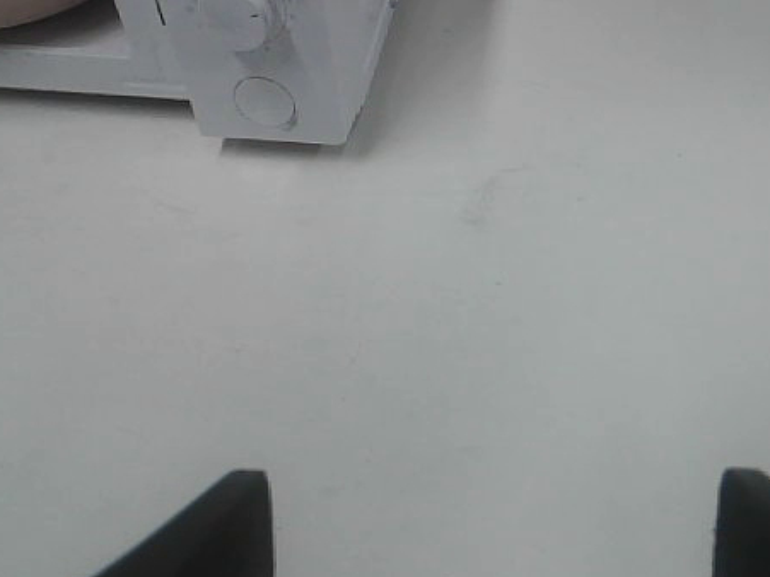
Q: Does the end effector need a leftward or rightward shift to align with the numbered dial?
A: left
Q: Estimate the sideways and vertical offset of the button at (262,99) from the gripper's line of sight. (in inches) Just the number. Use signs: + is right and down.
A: (-5.0, -0.3)
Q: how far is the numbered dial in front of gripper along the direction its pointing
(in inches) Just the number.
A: 14.5
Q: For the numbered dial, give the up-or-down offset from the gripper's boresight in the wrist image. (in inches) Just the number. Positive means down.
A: -2.3
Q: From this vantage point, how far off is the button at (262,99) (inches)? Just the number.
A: 19.8
